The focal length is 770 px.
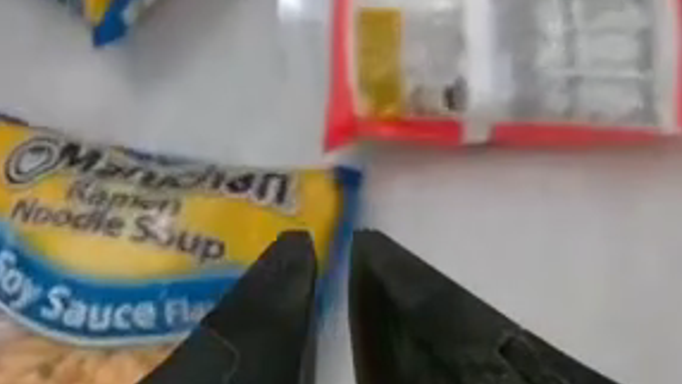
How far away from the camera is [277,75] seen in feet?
0.896

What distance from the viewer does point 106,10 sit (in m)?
0.257

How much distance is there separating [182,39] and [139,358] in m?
0.130

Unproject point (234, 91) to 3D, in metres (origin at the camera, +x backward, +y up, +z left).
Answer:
(-0.273, 0.036, 0.038)

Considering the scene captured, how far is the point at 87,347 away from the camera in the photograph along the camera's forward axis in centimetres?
20.1

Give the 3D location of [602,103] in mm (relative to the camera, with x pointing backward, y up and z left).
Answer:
(-231, 26, -75)

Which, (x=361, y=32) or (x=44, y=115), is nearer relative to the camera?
(x=361, y=32)

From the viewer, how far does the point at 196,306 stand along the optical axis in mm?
204

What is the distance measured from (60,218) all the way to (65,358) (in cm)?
4.2

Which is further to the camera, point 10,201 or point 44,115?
point 44,115

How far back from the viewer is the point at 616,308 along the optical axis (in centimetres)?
23.8

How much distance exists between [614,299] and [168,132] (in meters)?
0.154

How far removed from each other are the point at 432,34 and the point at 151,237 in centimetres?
10.4

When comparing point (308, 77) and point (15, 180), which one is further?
point (308, 77)

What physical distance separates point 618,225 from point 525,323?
0.137 feet

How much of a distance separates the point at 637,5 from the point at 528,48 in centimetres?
3.5

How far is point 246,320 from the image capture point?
78 mm

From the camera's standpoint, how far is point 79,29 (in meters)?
0.287

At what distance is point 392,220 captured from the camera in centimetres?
25.3

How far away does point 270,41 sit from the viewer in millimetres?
278

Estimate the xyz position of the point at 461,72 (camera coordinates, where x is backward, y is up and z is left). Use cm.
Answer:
(-23.4, 3.6, -3.5)
